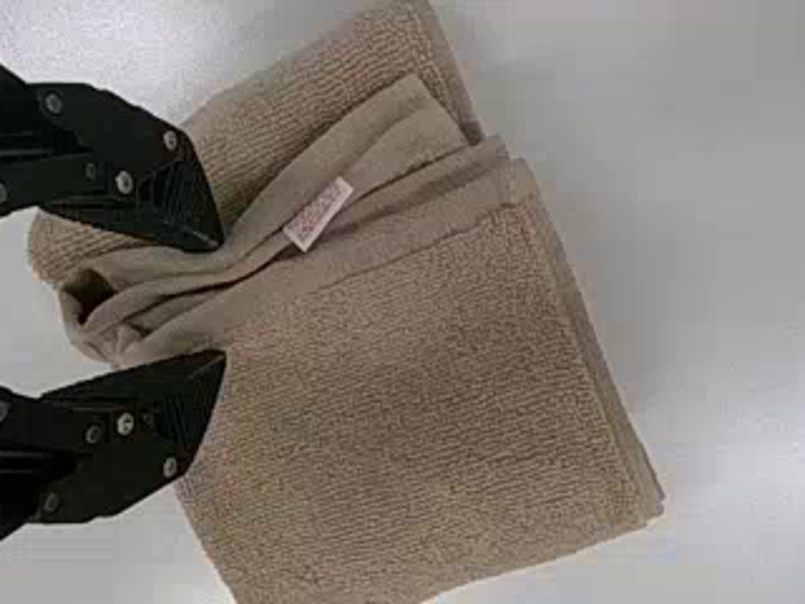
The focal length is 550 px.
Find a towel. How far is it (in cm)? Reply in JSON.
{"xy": [413, 401], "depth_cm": 21.4}
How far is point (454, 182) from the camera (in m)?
0.195
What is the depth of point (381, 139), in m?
0.193
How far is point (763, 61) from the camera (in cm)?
21.6
